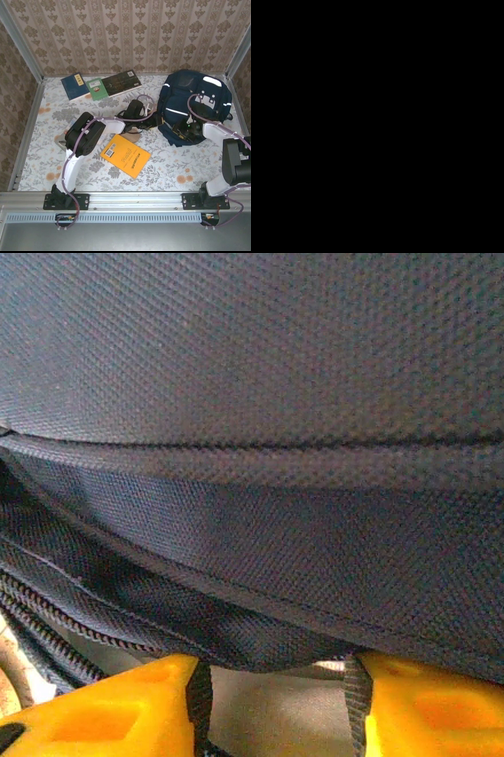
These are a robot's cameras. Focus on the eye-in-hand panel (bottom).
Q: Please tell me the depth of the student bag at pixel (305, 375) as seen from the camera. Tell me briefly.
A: The student bag at pixel (305, 375) is at a depth of 5.2 cm.
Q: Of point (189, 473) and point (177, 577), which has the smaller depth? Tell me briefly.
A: Out of point (189, 473) and point (177, 577), closest to the camera is point (189, 473).
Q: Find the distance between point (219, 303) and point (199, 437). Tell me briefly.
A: Measured in 3D, the distance from point (219, 303) to point (199, 437) is 1.7 cm.
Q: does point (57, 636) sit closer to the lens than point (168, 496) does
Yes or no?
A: No
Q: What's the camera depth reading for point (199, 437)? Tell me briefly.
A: Relative to the camera, point (199, 437) sits at a depth of 6.0 cm.
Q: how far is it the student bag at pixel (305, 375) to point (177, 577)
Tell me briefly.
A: The 3D distance between the student bag at pixel (305, 375) and point (177, 577) comes to 4.8 cm.
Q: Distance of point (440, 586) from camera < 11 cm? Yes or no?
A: Yes
